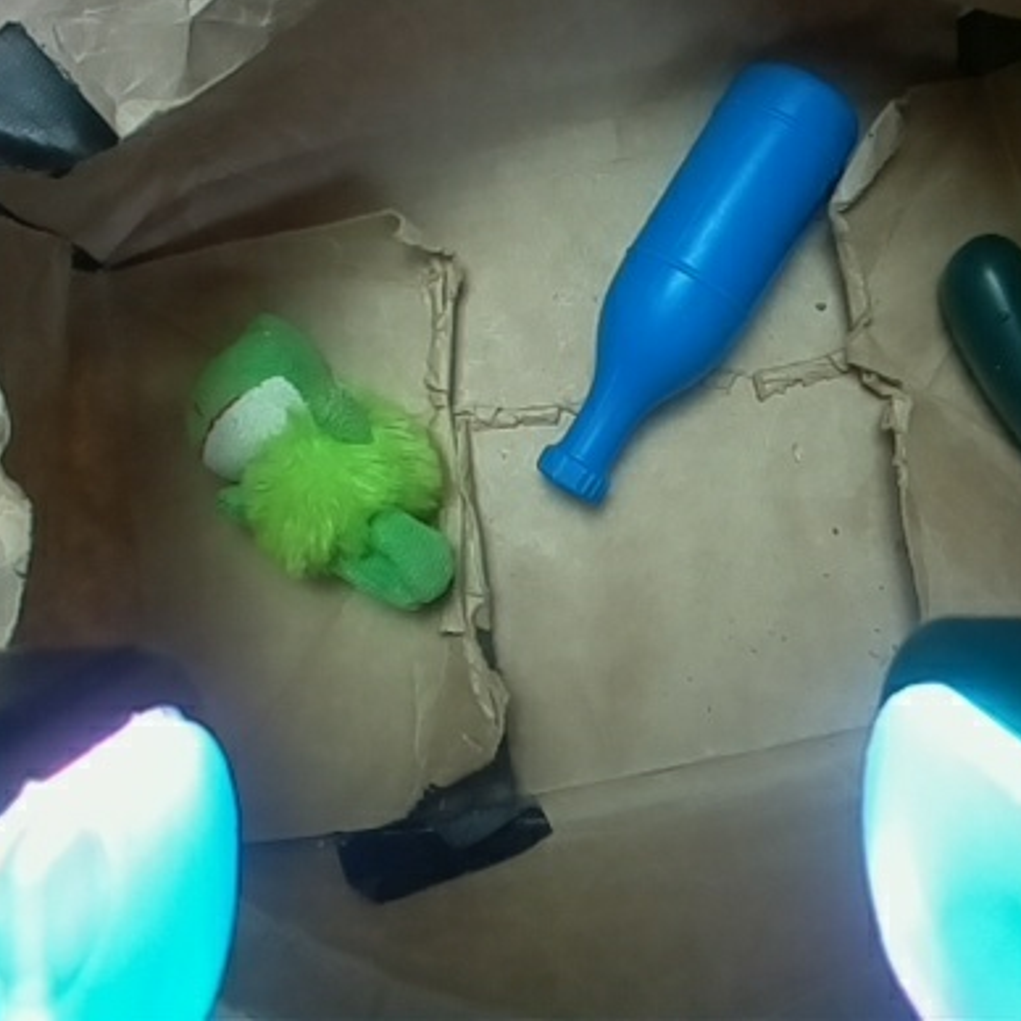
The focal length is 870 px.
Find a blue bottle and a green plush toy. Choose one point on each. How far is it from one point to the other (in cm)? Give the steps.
Blue bottle: pixel (706, 264), depth ≈ 19.5 cm
Green plush toy: pixel (319, 464), depth ≈ 18.8 cm
Difference across the image ≈ 9.6 cm
Depth difference = 19.5 - 18.8 = 0.7 cm
Straight-line distance = √(difference across the image² + depth difference²) = √(9.6² + 0.7²) = 9.6 cm
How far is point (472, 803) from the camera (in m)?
0.198
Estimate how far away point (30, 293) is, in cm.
18.4
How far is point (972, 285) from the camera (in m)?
0.197
